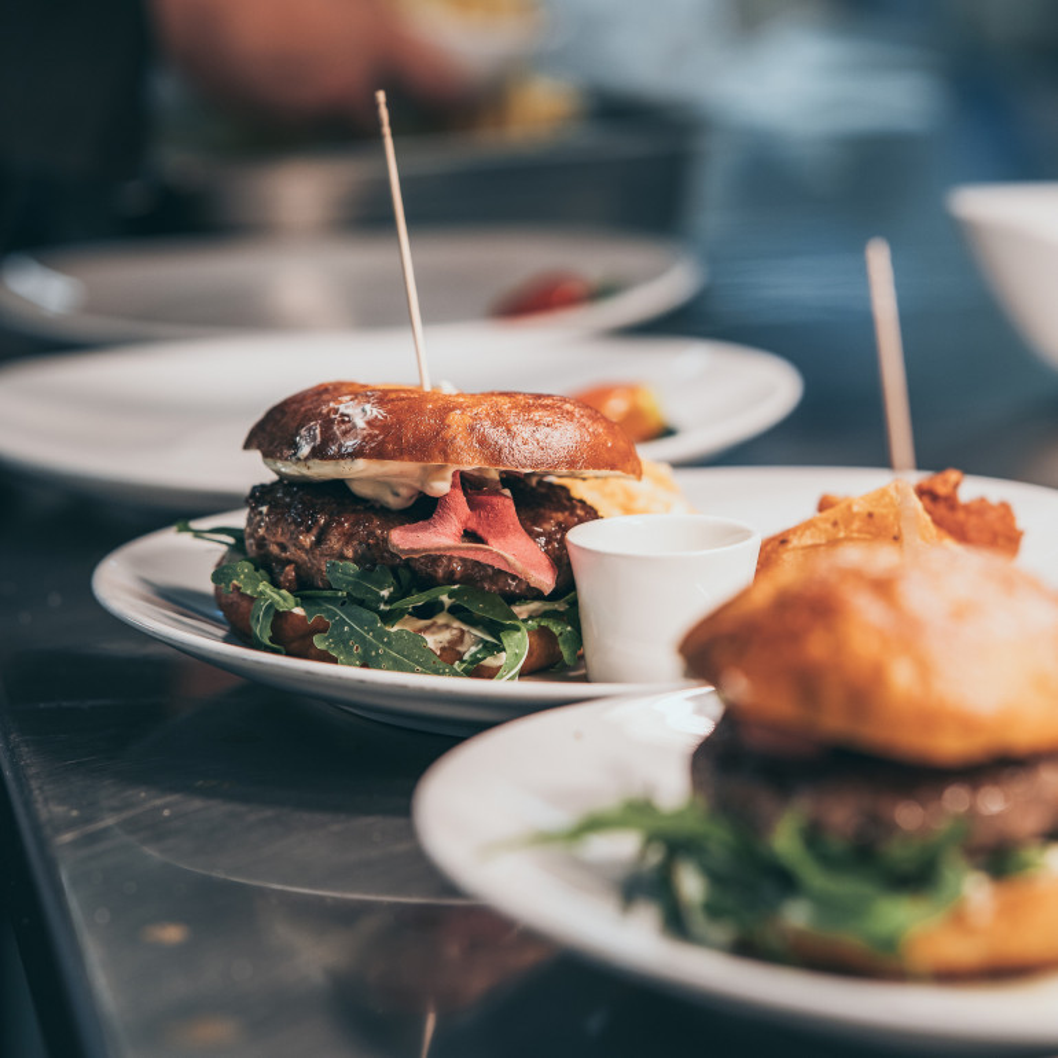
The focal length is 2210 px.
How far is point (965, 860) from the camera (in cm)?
44.2
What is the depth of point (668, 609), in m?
0.583
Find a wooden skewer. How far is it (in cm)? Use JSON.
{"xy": [403, 241], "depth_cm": 62.6}
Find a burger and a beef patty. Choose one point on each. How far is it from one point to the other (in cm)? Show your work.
Burger: pixel (418, 526), depth ≈ 60.5 cm
Beef patty: pixel (367, 526), depth ≈ 61.8 cm
Difference across the image ≈ 1.5 cm
Depth difference = 61.8 - 60.5 = 1.3 cm
Distance = √(difference across the image² + depth difference²) = √(1.5² + 1.3²) = 2.0 cm
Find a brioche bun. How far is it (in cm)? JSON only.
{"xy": [441, 429], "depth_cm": 58.7}
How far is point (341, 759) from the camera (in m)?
0.572
